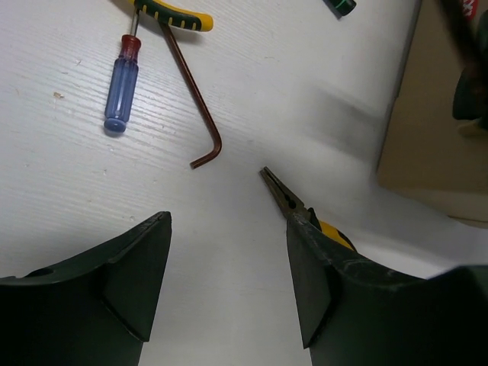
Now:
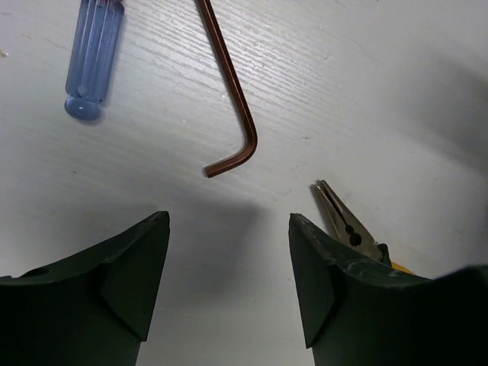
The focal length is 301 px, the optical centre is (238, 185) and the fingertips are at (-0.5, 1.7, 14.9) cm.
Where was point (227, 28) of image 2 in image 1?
[196, 78]
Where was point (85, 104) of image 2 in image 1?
[118, 122]
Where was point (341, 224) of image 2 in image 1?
[281, 194]
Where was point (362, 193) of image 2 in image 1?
[291, 174]
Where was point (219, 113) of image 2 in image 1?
[196, 127]
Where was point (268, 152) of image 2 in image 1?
[228, 150]
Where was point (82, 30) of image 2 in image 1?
[116, 78]
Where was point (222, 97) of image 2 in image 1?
[197, 118]
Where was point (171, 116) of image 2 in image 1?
[166, 130]
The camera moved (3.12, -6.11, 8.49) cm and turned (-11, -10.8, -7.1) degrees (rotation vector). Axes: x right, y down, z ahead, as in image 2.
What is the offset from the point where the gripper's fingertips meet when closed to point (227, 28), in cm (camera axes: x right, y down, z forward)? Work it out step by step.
Same point in image 1: (196, 78)
Lens distortion: small
With the camera's turn undone = (196, 78) rotated by (11, 10.8, 7.1) degrees = (270, 7)
Shift in x = 270 − 227 = 43 px
Pixels from centre = 270 − 238 = 32 px
Depth = (focal length × move right − pixels from centre × move ahead) / shift = (301 × 3.12 − 32 × 8.49) / 43 = (939.12 − 271.68) / 43 = 667.44 / 43 = 15.5 cm
Right of the camera = (x − centre x) × depth / focal length = (227 − 238) × 15.5 / 301 = -0.6 cm
Down from the camera = (y − centre y) × depth / focal length = (28 − 185) × 15.5 / 301 = -8.1 cm
From the fingertips = (right, down, depth) − fingertips = (-0.6, -8.1, 15.5) − (-0.5, 1.7, 14.9) = (-0.1, -9.8, 0.6) cm
If I closed now, would that point be between the fingertips? no
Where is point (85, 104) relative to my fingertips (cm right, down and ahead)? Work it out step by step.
Same point in image 1: (118, 122)
Lens distortion: small
With the camera's turn undone = (118, 122) rotated by (11, 10.8, 7.1) degrees = (187, 52)
Shift in x = 187 − 85 = 102 px
Pixels from centre = 187 − 238 = -51 px
Depth = (focal length × move right − pixels from centre × move ahead) / shift = (301 × 3.12 − (-51) × 8.49) / 102 = (939.12 − (-432.99)) / 102 = 1372.11 / 102 = 13.5 cm
Right of the camera = (x − centre x) × depth / focal length = (85 − 238) × 13.5 / 301 = -6.9 cm
Down from the camera = (y − centre y) × depth / focal length = (104 − 185) × 13.5 / 301 = -3.6 cm
From the fingertips = (right, down, depth) − fingertips = (-6.9, -3.6, 13.5) − (-0.5, 1.7, 14.9) = (-6.4, -5.3, -1.4) cm
If I closed now, would that point be between the fingertips? no
